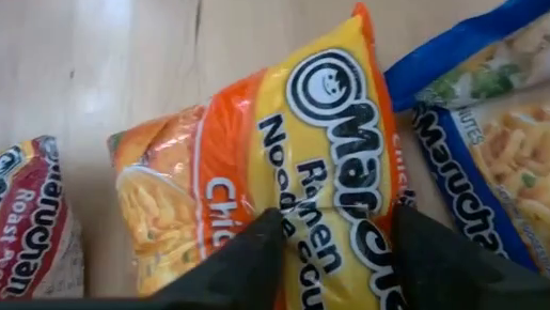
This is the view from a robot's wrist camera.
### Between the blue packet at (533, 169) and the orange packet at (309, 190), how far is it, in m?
0.061

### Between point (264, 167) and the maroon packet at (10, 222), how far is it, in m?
0.101

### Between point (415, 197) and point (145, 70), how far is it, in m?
0.147

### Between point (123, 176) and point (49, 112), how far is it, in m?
0.119

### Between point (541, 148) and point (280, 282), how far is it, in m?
0.080

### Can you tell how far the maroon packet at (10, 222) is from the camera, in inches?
5.3

